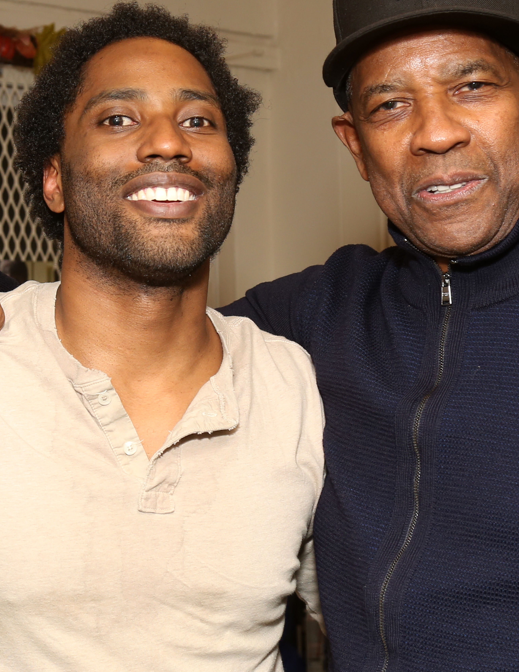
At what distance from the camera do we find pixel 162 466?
139 centimetres

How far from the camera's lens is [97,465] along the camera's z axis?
4.50 ft

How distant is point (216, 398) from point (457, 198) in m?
0.42

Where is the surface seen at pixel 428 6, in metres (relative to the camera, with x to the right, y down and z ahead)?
(0.23, -0.44, 1.48)

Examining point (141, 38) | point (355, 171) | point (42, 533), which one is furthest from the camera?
point (355, 171)

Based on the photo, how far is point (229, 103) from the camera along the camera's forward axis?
1836mm

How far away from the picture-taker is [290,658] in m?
3.42

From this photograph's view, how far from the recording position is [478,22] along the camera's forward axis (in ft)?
4.91

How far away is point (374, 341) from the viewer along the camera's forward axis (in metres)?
1.56

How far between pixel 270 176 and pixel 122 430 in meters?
2.69

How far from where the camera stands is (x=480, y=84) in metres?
1.50

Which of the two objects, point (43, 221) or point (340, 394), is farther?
point (43, 221)

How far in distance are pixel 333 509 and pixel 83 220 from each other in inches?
21.0

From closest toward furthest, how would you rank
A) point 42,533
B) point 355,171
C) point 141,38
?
point 42,533 < point 141,38 < point 355,171

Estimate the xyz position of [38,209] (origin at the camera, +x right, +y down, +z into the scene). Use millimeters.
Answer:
(-381, -218, 1896)

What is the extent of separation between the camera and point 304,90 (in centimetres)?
386

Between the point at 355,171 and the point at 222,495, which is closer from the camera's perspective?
the point at 222,495

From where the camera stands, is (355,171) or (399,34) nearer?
(399,34)

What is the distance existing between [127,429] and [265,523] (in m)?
0.22

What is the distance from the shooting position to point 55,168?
1749 mm

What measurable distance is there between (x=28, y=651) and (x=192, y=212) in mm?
625

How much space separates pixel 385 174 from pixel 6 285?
2.06 ft

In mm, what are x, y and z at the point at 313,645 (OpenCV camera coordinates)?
(175, 1008, 3515)
